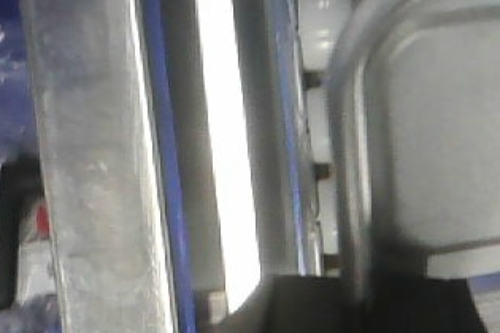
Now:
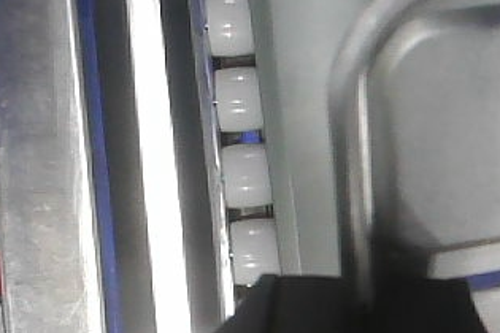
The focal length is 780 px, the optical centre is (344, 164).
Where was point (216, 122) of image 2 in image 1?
[299, 59]
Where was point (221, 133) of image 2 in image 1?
[305, 73]
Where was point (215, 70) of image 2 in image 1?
out of view
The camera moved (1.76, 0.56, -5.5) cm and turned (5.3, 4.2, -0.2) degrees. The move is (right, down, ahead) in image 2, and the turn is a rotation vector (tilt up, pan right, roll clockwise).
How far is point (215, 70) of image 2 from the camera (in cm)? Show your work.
Same point in image 1: out of view, so can't triangulate
Depth ≈ 36.4 cm
